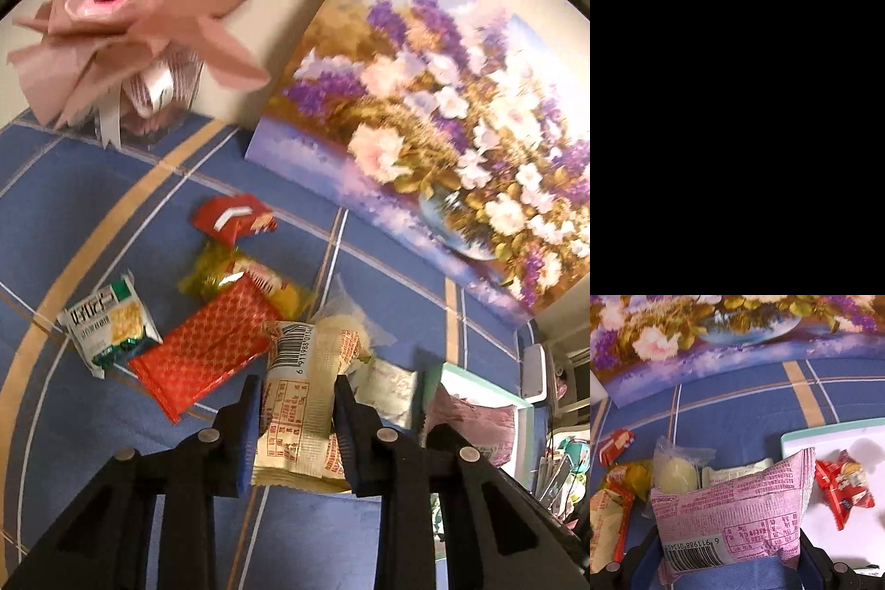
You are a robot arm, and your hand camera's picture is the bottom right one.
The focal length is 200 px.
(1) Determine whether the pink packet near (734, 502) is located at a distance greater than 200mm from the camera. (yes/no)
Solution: No
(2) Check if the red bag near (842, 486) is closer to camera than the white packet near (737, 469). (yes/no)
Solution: Yes
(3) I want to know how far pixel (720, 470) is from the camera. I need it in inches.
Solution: 9.6in
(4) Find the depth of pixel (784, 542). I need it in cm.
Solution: 8.0cm
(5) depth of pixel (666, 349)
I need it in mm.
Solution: 300mm
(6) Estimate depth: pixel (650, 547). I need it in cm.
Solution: 8.0cm
